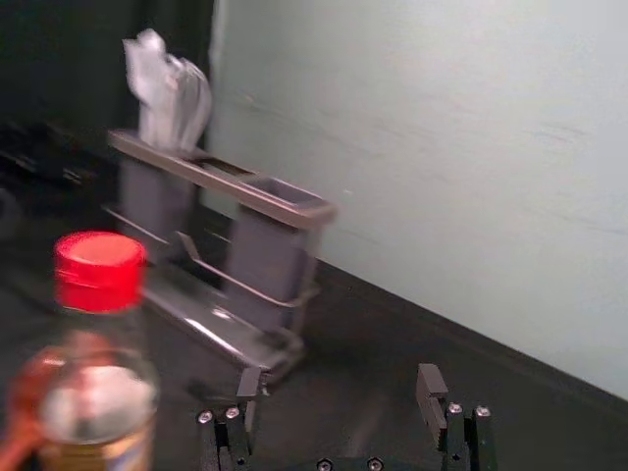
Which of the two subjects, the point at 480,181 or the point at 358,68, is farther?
the point at 358,68

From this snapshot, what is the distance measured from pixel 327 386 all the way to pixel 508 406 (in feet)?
0.632

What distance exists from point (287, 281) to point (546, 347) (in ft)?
2.145

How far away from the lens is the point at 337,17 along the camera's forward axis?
0.796 metres

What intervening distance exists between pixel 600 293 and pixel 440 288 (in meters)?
0.277

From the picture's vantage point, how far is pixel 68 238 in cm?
48.5

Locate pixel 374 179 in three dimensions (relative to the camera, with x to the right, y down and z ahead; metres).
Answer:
(0.132, -0.124, 0.836)

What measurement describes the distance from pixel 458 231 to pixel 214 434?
73.2 centimetres

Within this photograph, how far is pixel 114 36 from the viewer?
811 millimetres

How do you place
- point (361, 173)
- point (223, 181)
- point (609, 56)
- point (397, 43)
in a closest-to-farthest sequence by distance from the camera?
point (223, 181) < point (609, 56) < point (397, 43) < point (361, 173)

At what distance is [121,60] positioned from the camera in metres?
0.839

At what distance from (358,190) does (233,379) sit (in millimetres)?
597

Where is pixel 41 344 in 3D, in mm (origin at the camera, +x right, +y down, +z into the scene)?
(-229, 92, 324)

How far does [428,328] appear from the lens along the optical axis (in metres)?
0.492

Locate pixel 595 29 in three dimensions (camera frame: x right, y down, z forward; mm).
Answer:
(444, -325, 603)

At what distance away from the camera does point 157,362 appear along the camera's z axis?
13.12 inches

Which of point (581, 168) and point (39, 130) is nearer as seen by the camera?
point (39, 130)

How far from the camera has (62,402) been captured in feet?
0.550

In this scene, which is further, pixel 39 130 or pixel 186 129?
pixel 39 130

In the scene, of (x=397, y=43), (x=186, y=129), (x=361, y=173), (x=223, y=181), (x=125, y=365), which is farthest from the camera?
(x=361, y=173)

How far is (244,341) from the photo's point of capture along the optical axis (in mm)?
366

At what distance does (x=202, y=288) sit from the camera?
0.434 m

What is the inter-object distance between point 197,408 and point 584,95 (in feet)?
2.382
